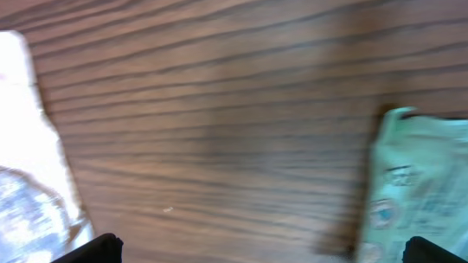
the green packet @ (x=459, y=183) observed depth (cm) = 10.9
TCP line-up move for the green packet (cm) = right: 7.5, then up: 1.2
